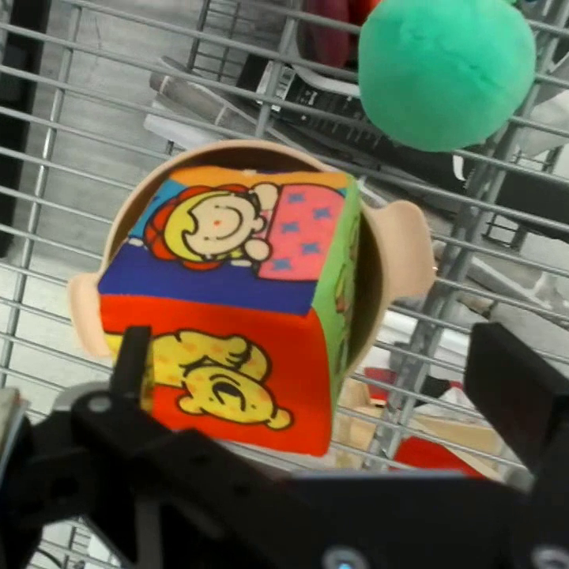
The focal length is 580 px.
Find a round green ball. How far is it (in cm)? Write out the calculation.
Position in the image: (447, 52)
Edge pixels: (359, 75), (533, 75)
Size in the image = 533 − 359 = 174 px
Real size ≈ 6.4 cm
Depth = focal length × real size / size in the image = 580 × 6.4 / 174 = 21.3 cm
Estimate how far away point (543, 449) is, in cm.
12.9
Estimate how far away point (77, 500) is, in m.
0.112
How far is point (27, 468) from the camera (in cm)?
10.6
